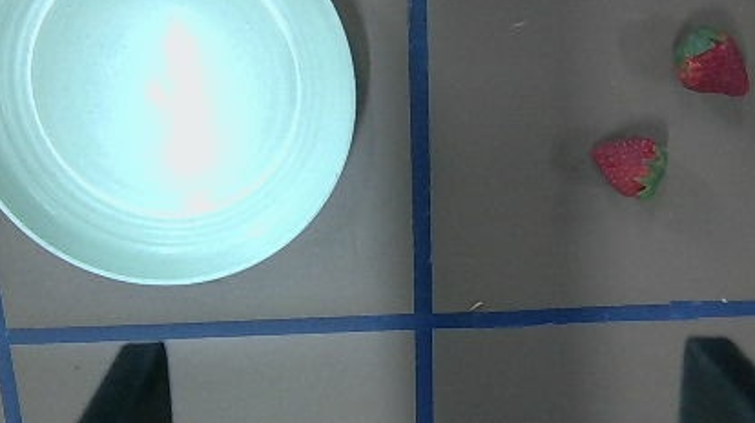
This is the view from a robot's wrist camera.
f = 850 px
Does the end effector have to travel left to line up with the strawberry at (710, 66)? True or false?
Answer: False
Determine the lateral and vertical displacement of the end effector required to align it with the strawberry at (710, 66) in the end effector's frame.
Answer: 14.9 cm right, then 2.6 cm up.
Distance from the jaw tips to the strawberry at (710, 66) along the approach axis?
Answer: Approx. 26.3 cm.
